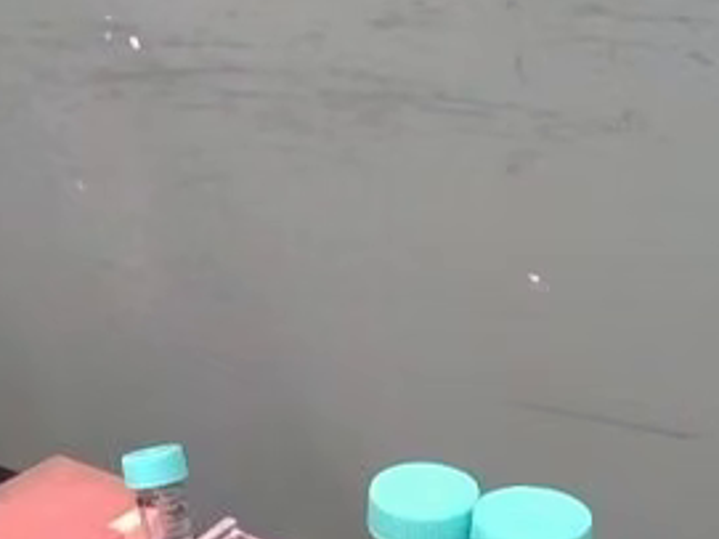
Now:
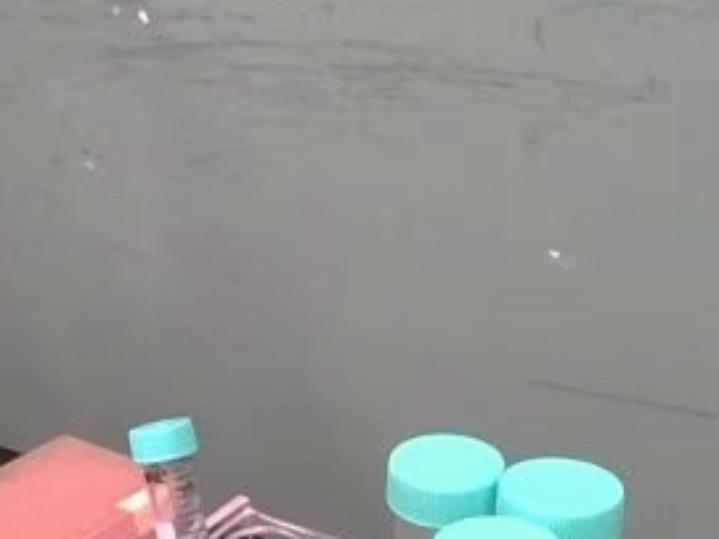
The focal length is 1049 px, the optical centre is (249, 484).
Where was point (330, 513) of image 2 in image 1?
[314, 530]
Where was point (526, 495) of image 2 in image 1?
[499, 523]
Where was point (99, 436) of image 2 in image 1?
[91, 456]
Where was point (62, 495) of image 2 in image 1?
[55, 515]
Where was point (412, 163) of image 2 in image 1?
[397, 189]
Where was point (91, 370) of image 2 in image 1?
[81, 386]
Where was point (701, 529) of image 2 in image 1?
out of view
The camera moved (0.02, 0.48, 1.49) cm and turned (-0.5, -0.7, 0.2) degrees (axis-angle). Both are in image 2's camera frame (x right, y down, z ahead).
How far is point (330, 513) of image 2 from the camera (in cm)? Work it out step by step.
Match in image 1: (314, 530)
Lens distortion: small
Without the rotation = (314, 530) rotated by (0.5, 0.7, -0.2) degrees = (327, 521)
Disparity in y = 521 - 513 = 8 px, too small to triangulate
Depth by eye ~ 85.5 cm
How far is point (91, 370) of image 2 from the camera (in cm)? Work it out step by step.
Match in image 1: (81, 386)
Lens distortion: small
Without the rotation = (81, 386) rotated by (0.5, 0.7, -0.2) degrees = (94, 378)
Disparity in y = 378 - 370 = 8 px, too small to triangulate
Depth by eye ~ 96.4 cm
